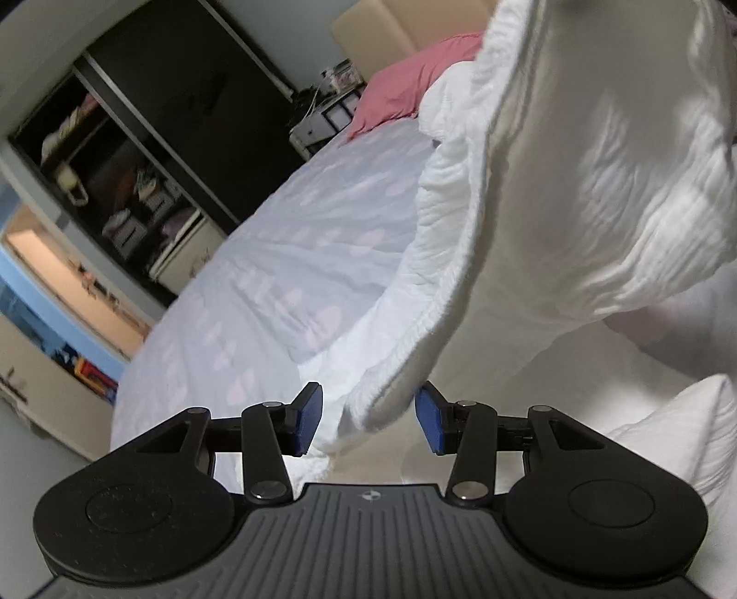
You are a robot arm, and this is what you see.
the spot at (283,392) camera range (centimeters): 42
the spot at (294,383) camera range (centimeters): 42
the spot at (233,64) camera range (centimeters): 174
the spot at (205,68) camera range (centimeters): 166
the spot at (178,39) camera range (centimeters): 148
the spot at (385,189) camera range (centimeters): 67
